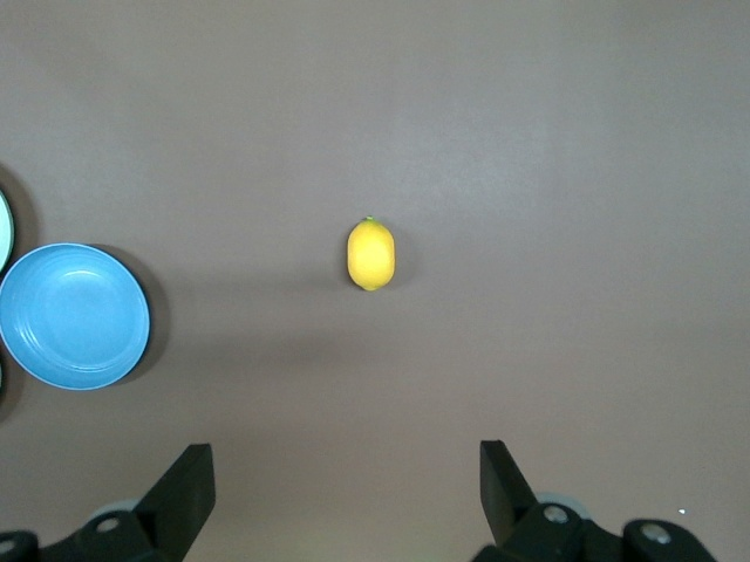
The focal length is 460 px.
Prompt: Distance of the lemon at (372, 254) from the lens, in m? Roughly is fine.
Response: 0.55

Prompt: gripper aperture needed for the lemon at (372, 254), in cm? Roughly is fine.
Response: 6

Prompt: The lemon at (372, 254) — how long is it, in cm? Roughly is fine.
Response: 9

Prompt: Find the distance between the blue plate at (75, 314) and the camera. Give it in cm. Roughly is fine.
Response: 61

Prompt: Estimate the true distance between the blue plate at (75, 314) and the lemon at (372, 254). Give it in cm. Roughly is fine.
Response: 41

